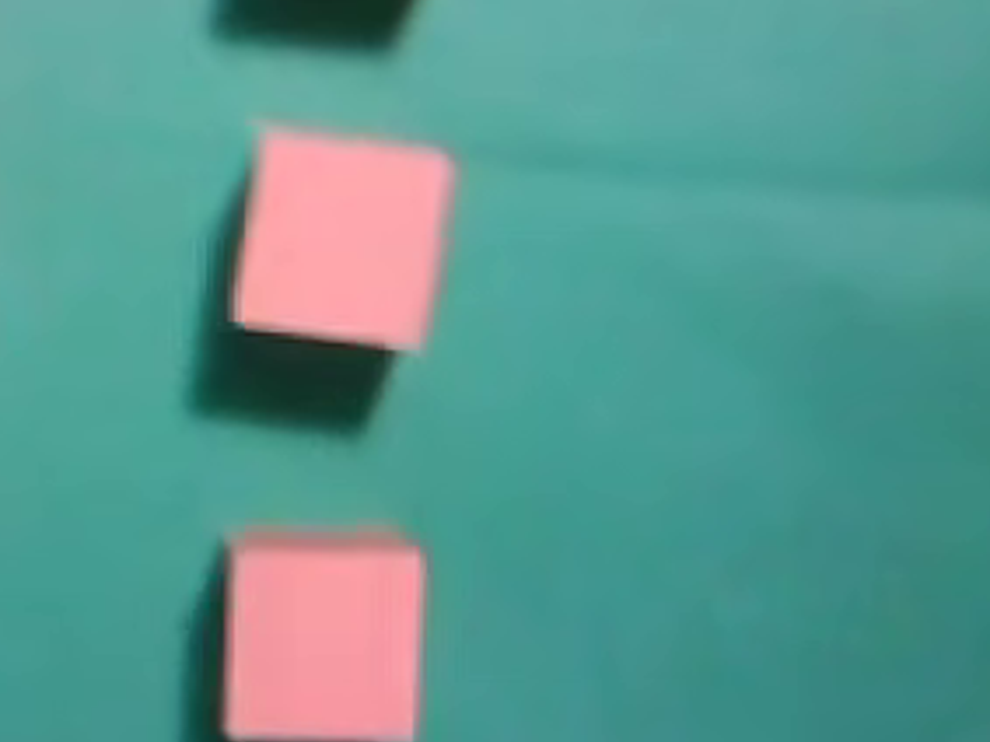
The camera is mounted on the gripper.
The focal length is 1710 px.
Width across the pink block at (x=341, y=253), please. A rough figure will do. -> around 29 mm
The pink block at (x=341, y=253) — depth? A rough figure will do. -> around 253 mm
